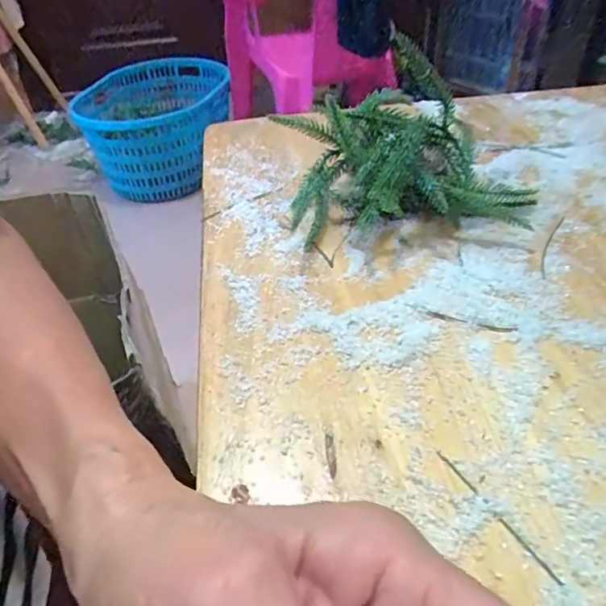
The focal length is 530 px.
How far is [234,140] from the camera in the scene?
47.5 centimetres

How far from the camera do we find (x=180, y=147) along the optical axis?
172.5cm

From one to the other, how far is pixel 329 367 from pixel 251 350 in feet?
0.142

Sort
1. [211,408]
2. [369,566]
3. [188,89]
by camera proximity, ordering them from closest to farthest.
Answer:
1. [369,566]
2. [211,408]
3. [188,89]

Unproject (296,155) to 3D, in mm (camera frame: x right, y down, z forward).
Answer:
(-5, -121, 434)

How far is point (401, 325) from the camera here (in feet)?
0.938

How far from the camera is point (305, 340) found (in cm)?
28.4

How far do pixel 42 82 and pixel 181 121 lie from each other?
106.5 centimetres

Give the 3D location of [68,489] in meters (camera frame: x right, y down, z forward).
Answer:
(-0.073, 0.058, 0.164)

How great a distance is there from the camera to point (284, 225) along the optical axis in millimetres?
366

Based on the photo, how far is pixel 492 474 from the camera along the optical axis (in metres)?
0.220

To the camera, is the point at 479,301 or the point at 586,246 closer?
the point at 479,301

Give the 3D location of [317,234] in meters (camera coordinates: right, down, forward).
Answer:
(0.010, -0.046, 0.356)

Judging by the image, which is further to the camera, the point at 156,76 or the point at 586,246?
the point at 156,76

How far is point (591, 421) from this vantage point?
236 mm

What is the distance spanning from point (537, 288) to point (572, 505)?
132 millimetres

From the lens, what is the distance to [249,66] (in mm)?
1844

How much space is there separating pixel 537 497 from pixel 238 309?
0.179 meters

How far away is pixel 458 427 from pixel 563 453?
44 mm

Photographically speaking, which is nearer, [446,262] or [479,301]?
[479,301]

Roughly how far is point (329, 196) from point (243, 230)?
63 mm

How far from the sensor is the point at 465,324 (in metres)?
0.284

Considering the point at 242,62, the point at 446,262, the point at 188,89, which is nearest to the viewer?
the point at 446,262
